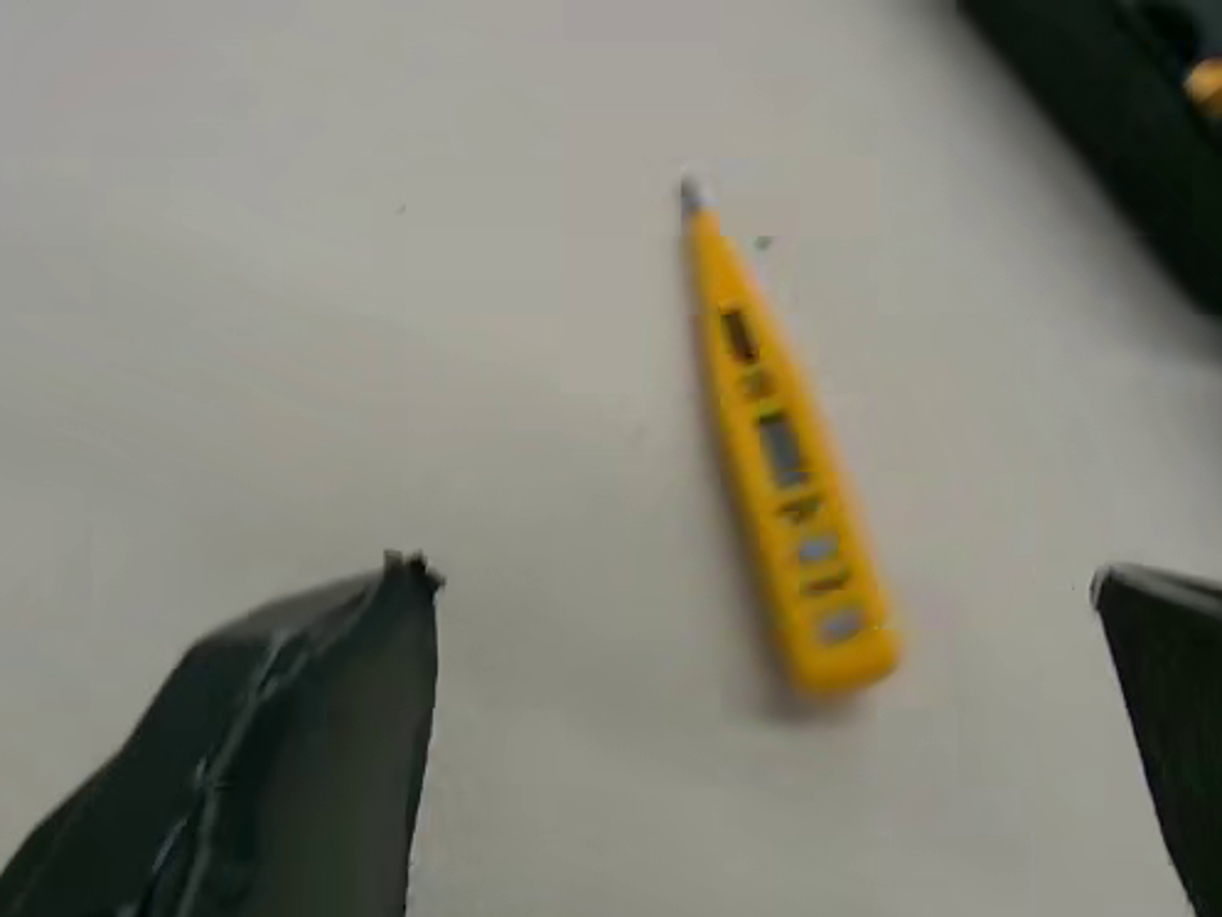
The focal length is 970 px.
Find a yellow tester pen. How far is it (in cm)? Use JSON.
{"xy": [822, 588], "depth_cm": 16.5}
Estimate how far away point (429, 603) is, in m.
0.10
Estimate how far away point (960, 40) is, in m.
0.27
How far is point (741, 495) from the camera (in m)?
0.18
